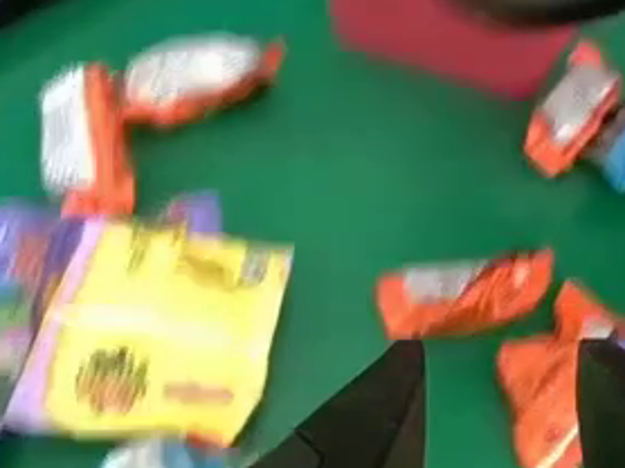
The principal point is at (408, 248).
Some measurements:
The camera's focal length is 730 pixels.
Please provide the camera-relative position of the yellow candy packet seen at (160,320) as an (x, y, z) triple in inches, using the convention x forward, y left, z up.
(10.2, 3.5, -1.0)
Express the location of the orange-red wrapper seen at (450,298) relative to the camera as a 3D vector in inches, with the axes being x forward, y left, z up.
(11.2, -0.6, -0.8)
